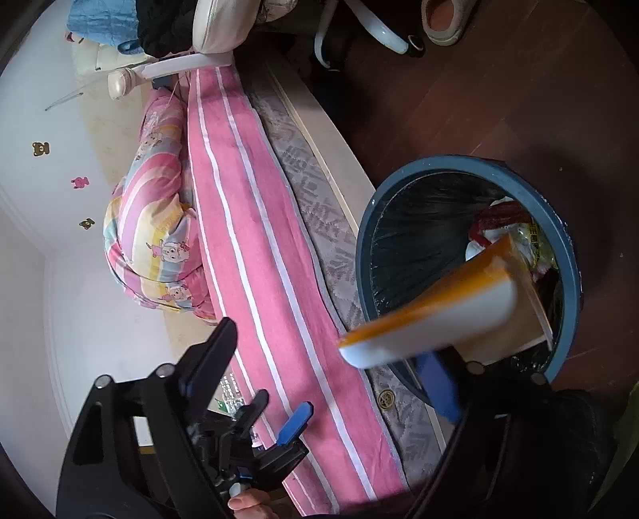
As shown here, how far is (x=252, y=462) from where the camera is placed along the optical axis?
0.634 ft

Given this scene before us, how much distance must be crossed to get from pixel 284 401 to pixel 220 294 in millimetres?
195

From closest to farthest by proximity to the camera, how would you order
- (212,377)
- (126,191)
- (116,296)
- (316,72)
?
(212,377), (126,191), (316,72), (116,296)

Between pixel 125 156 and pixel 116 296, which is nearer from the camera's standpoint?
pixel 125 156

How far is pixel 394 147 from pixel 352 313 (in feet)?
1.526

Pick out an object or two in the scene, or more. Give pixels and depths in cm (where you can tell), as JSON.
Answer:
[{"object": "orange box", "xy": [439, 315]}, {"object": "bin", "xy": [569, 255]}, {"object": "folded quilt", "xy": [152, 223], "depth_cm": 50.8}]

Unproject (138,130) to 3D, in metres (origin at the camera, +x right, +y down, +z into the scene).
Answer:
(-1.235, -0.860, 1.172)

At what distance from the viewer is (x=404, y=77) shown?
47.2 centimetres

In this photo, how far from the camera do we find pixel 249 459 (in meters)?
0.199

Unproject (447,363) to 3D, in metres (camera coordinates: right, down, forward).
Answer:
(0.052, 0.043, 0.083)

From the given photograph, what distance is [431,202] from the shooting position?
0.939 ft

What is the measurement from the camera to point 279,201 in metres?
0.389

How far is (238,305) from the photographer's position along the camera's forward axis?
13.91 inches

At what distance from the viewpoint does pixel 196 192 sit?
1.422ft

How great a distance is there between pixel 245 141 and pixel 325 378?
0.431 m

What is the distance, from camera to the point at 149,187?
20.70 inches

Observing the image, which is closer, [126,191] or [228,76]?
[228,76]

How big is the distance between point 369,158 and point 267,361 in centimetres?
60.9
